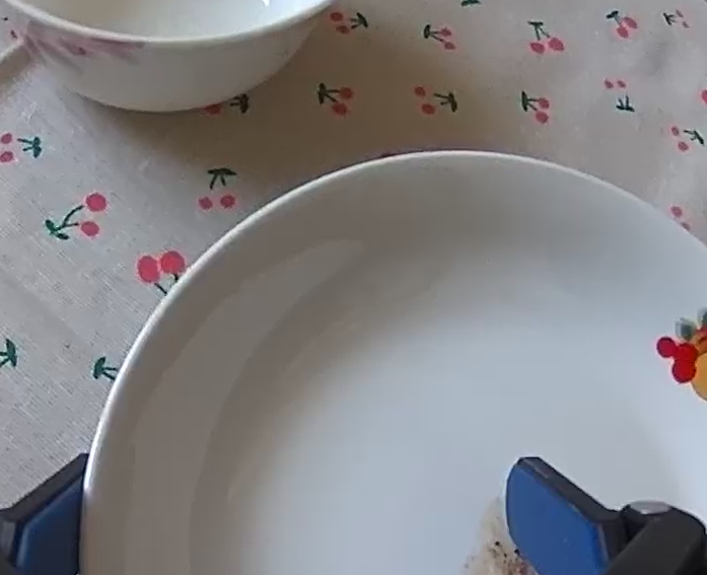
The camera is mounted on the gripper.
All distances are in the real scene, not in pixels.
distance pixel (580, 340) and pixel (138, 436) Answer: The distance is about 4.3 in.
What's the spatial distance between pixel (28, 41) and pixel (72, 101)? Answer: 1.5 in or so.
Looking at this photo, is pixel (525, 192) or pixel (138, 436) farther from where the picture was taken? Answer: Pixel (525, 192) is the more distant one.
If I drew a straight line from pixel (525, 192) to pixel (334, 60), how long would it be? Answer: About 3.4 in.
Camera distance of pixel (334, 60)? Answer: 8.9 in.
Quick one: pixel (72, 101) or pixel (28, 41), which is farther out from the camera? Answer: Pixel (72, 101) is further.
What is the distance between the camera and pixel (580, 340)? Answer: Pixel (580, 340) sits about 7.2 in away.
